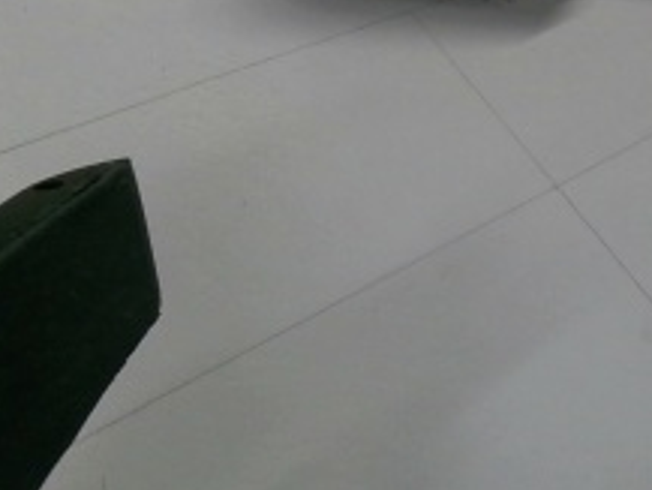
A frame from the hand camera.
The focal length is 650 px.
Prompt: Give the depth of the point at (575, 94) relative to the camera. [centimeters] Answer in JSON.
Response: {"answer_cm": 23.5}

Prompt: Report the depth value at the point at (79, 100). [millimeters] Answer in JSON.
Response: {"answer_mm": 225}

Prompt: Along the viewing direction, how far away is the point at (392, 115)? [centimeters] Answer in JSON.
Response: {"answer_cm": 22.7}

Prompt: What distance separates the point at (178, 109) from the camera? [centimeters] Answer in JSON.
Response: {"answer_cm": 22.4}

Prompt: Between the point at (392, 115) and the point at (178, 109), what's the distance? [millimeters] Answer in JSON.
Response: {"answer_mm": 71}

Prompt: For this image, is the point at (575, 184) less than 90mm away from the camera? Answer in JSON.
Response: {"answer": false}

